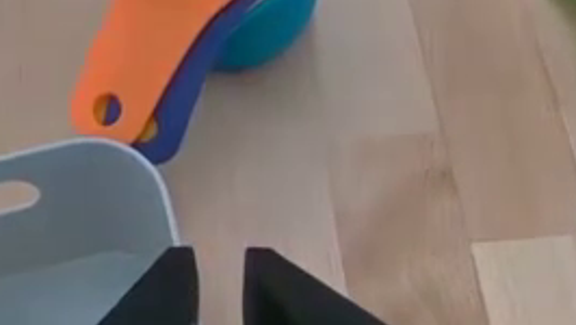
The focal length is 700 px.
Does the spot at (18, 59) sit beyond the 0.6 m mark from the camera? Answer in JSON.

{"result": false}

